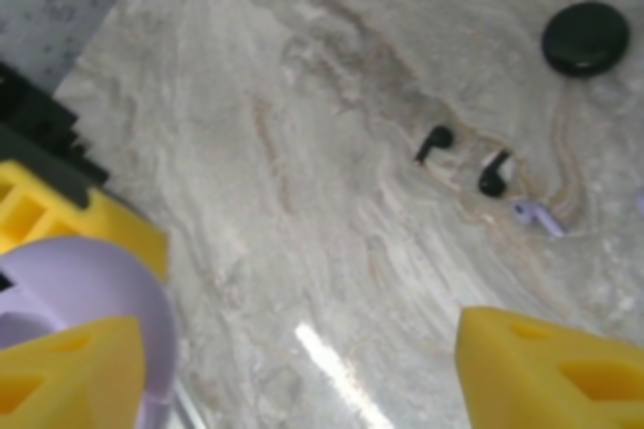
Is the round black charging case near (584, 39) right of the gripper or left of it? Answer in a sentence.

To grasp the round black charging case near (584, 39), the jaws have to slide right.

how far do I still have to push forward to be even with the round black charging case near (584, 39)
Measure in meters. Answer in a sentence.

Ignoring sideways offset, the round black charging case near (584, 39) is ahead of the fingertips along the approach axis by 0.242 m.

